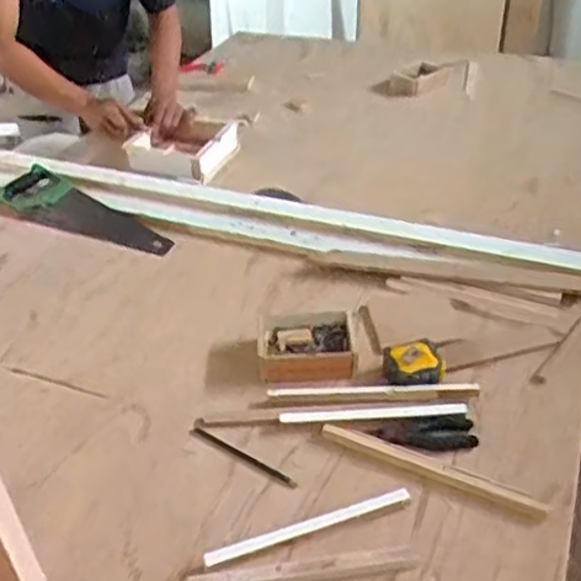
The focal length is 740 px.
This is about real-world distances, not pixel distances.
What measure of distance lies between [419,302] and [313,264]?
20.6 centimetres

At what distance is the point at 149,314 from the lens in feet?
4.002

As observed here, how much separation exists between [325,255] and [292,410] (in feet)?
1.256

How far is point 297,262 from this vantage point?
128.9 cm

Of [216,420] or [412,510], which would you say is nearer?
[412,510]

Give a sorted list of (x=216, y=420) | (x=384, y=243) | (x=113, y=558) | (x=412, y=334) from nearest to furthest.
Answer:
1. (x=113, y=558)
2. (x=216, y=420)
3. (x=412, y=334)
4. (x=384, y=243)

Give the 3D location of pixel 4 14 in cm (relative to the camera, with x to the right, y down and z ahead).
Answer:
(-64.9, -62.7, 166.0)

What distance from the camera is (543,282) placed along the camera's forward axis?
1194 mm

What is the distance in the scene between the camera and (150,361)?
114.0 cm

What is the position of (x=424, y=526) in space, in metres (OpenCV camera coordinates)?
(0.154, 0.271, 0.858)

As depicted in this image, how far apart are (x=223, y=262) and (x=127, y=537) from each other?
58.3 centimetres

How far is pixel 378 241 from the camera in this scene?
1298 millimetres

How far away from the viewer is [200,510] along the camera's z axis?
0.889m

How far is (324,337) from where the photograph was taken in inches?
43.02

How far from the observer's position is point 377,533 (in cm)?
84.5

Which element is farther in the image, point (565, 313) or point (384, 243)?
point (384, 243)

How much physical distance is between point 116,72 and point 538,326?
153.2cm

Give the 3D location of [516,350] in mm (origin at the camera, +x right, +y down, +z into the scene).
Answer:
(334, 88, 1099)

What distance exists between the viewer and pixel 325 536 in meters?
0.839

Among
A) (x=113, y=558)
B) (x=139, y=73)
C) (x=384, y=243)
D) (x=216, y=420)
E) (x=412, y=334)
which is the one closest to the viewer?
(x=113, y=558)

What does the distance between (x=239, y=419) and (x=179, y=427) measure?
0.082 meters

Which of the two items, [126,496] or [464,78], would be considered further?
[464,78]

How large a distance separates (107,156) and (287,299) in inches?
24.48
